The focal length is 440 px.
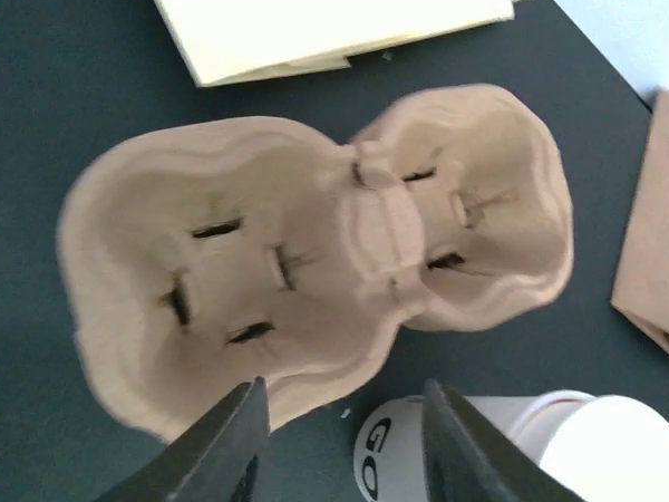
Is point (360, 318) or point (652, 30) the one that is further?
point (652, 30)

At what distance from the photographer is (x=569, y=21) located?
393mm

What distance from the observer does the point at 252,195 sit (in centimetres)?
18.0

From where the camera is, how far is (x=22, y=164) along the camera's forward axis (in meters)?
0.194

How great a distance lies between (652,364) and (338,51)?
1.137ft

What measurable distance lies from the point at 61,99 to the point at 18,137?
0.086 ft

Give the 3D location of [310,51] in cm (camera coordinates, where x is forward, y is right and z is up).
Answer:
(23.4, -1.3, 10.6)

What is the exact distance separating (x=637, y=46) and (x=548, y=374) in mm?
339

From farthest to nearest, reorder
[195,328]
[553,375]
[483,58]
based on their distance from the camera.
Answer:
[483,58] > [553,375] > [195,328]

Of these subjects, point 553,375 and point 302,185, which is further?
point 553,375

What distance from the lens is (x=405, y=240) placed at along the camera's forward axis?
0.170 meters

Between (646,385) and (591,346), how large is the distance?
6.9 centimetres

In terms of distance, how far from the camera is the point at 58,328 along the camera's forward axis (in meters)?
0.187

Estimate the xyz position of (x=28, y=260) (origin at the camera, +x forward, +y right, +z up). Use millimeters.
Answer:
(187, -131, -4)

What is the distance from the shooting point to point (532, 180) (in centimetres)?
20.9

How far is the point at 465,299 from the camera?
0.189 m

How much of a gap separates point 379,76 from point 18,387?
25.6cm

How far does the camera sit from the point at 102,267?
5.19 inches

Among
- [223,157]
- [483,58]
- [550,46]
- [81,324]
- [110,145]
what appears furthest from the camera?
[550,46]

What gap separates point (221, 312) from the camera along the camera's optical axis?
17.9 centimetres

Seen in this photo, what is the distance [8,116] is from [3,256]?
2.47 inches

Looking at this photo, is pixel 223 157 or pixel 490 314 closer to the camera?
pixel 223 157

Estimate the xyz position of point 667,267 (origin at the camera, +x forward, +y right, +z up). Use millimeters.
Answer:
(355, 278, -13)
